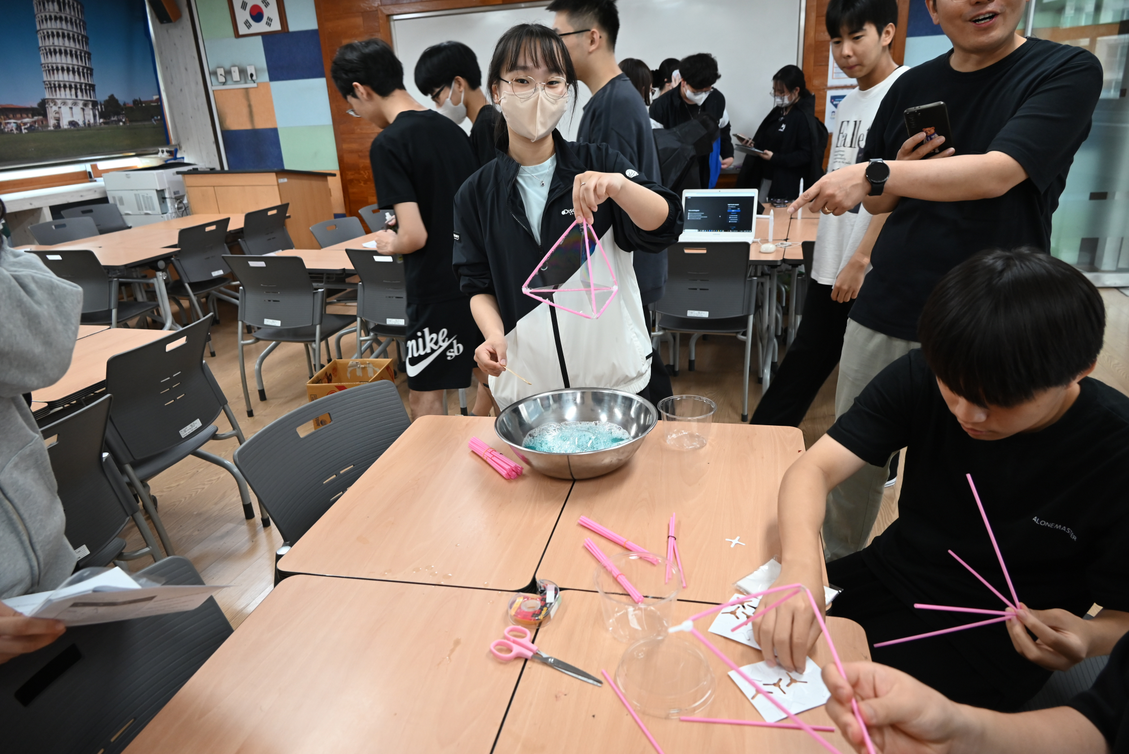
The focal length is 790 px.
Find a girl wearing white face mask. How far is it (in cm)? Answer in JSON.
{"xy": [537, 220], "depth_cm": 162.6}
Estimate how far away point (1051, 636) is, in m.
0.981
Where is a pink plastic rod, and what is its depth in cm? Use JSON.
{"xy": [758, 724], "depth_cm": 88.8}
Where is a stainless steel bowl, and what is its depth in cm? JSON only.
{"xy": [577, 411], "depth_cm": 153.5}
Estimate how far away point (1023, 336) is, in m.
0.953
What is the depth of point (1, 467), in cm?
108.0
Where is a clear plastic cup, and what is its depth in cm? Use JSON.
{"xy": [633, 612], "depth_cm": 99.4}
